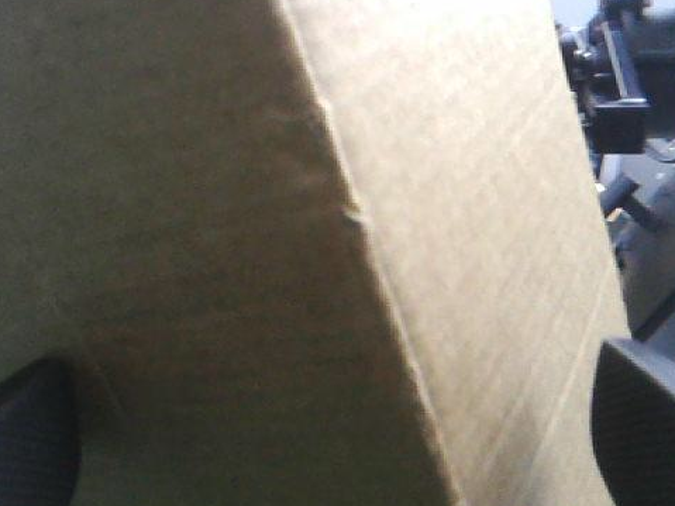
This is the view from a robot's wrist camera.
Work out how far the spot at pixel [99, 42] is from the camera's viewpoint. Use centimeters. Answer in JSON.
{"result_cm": 9.0}
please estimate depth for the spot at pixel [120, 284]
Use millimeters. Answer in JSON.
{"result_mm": 106}
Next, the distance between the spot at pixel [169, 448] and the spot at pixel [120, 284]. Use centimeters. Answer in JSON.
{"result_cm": 3.0}
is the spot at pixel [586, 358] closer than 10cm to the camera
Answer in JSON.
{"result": false}
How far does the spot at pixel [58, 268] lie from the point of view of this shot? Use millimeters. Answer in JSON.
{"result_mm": 109}
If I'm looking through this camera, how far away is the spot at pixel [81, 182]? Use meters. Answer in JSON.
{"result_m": 0.101}
